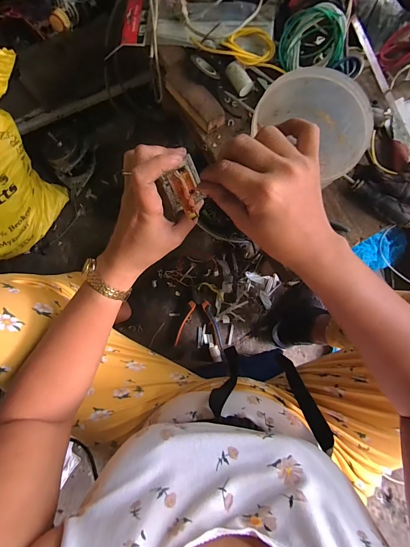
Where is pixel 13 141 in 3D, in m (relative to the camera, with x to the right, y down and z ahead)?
(-0.421, -0.291, 0.601)

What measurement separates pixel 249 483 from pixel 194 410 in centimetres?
15.3

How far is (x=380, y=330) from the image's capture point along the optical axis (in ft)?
0.912

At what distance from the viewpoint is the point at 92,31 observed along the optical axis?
643 millimetres

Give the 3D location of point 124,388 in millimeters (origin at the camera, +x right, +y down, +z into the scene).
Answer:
(-119, 165, 430)

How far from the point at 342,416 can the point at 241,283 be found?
1.400 ft

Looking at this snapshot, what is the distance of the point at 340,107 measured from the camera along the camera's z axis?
382mm

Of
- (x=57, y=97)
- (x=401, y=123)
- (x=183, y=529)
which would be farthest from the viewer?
(x=57, y=97)

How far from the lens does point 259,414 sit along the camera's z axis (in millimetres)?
384

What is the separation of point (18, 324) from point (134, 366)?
17.6cm

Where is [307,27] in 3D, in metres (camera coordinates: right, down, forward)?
(0.166, -0.405, 0.468)

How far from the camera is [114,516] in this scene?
0.222 m

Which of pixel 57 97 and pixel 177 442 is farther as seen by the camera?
pixel 57 97

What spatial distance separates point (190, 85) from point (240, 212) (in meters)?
0.364

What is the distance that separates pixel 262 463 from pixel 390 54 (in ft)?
2.123

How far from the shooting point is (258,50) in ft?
1.683

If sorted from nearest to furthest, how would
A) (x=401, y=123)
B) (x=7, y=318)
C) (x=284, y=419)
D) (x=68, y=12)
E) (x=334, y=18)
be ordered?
1. (x=7, y=318)
2. (x=284, y=419)
3. (x=334, y=18)
4. (x=401, y=123)
5. (x=68, y=12)

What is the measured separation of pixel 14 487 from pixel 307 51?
680 millimetres

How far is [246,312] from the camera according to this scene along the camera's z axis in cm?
82.1

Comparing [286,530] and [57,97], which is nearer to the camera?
[286,530]

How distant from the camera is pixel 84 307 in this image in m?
0.317

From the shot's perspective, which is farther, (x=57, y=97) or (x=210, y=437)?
(x=57, y=97)

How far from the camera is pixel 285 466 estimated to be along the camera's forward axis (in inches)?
10.24
